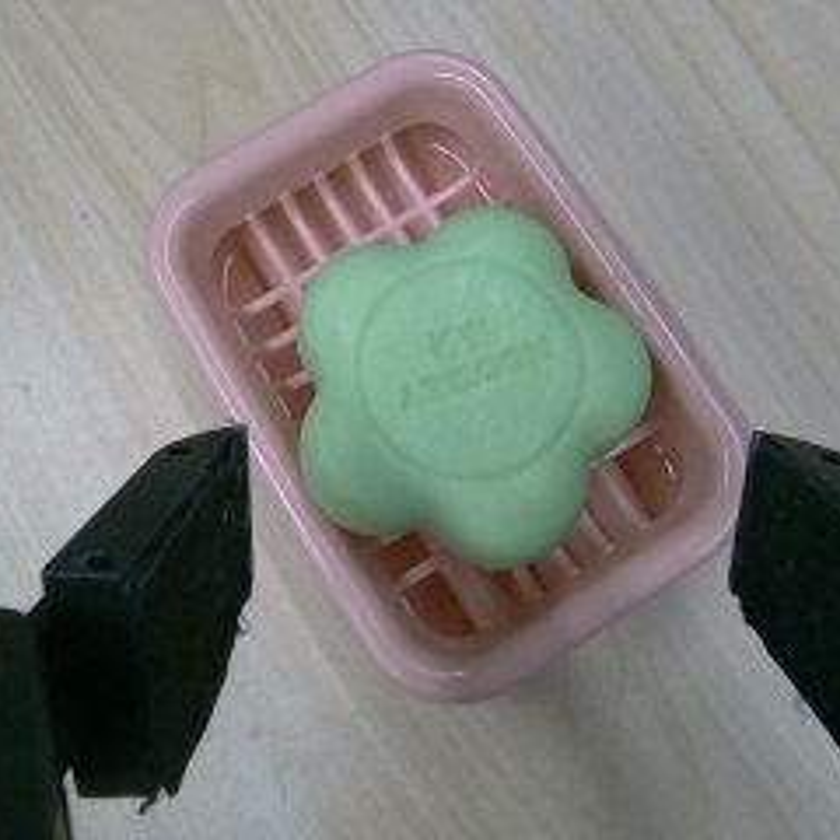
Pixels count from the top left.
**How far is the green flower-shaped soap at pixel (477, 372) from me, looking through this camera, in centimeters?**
12.8 cm

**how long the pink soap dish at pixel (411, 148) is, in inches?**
4.7 in

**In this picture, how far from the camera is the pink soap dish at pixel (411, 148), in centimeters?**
16.6 cm

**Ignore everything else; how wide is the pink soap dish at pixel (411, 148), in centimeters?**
8.4 cm

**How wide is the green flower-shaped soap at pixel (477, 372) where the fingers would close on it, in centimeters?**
5.9 cm

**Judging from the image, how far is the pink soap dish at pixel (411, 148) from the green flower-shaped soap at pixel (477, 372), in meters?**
0.065 m

